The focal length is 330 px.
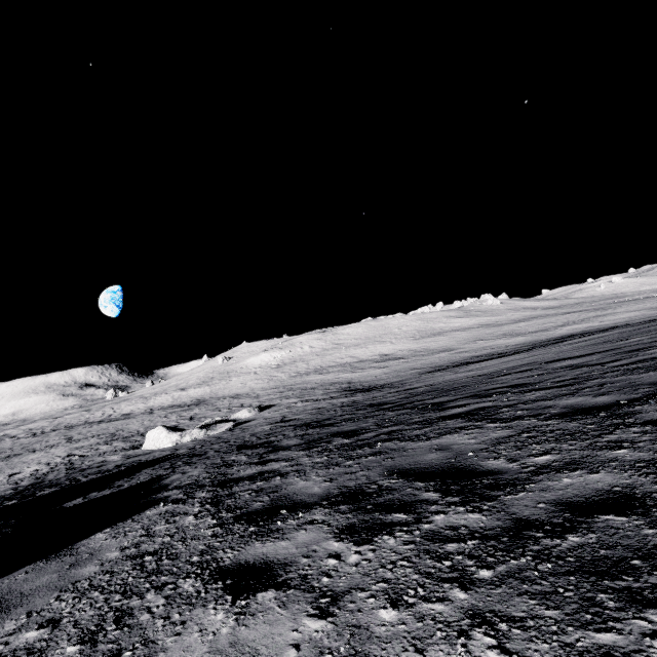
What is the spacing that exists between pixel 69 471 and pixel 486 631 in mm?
22075

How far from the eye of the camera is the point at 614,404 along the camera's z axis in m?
4.14

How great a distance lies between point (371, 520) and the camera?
8.54 feet

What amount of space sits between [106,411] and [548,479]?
2854 inches

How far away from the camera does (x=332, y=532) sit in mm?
2574

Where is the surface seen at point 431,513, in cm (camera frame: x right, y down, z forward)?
(78, 140, 247)

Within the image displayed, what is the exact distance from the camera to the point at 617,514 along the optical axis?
190 centimetres

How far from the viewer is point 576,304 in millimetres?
77250

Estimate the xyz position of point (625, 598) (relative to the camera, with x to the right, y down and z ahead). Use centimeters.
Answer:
(121, 110, 134)

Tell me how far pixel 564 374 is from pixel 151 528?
28.5 feet

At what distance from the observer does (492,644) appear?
128 centimetres

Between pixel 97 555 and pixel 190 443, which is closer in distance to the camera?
pixel 97 555

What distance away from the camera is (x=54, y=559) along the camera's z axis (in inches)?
142

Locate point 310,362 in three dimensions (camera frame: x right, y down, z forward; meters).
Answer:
(-3.23, 6.18, 59.03)

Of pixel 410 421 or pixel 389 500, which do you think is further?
pixel 410 421

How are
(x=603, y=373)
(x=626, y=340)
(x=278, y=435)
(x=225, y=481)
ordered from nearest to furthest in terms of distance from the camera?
(x=225, y=481), (x=603, y=373), (x=278, y=435), (x=626, y=340)

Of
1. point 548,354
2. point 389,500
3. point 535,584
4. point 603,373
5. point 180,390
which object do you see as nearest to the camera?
point 535,584

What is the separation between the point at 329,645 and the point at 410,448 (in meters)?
3.26

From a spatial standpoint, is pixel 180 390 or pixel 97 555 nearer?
pixel 97 555

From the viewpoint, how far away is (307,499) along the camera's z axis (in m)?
3.48

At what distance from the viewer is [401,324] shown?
3000 inches

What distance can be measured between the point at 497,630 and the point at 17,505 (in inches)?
513

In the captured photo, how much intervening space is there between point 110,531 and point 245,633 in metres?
3.58
